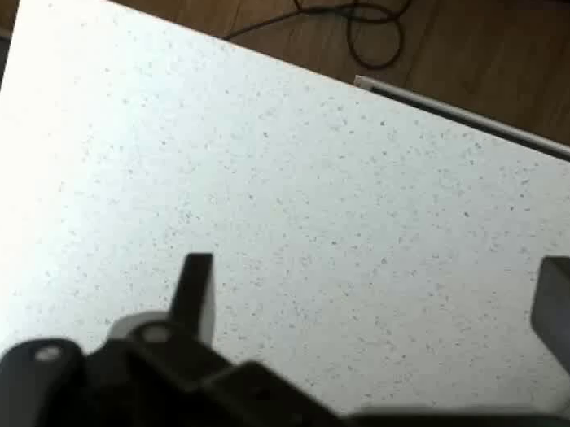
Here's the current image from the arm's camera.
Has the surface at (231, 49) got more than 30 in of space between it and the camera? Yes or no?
No
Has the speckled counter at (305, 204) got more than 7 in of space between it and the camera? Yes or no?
Yes
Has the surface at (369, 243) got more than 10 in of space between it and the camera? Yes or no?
Yes
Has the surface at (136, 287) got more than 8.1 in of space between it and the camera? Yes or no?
Yes
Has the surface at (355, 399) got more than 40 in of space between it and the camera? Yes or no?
No
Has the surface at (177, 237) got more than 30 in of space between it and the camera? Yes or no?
No
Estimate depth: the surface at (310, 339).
19.1 in
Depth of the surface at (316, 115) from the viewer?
17.7 in
